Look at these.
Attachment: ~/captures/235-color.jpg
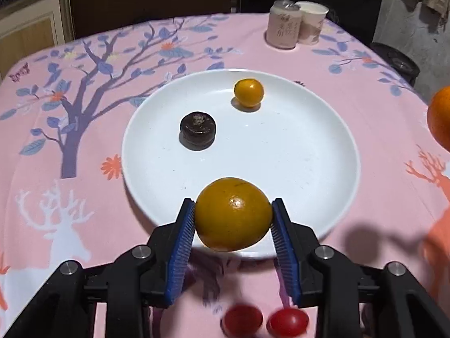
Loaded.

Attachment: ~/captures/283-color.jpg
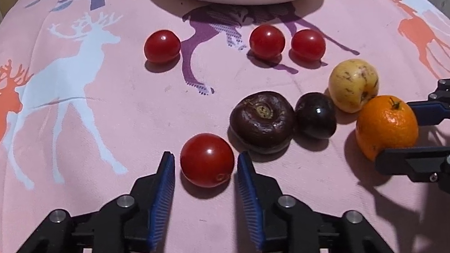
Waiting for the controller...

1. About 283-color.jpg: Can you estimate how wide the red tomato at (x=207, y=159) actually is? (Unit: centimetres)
2.9
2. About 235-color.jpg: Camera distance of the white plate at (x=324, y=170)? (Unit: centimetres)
26.5
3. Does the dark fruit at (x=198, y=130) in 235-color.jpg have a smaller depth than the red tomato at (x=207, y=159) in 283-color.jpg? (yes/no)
no
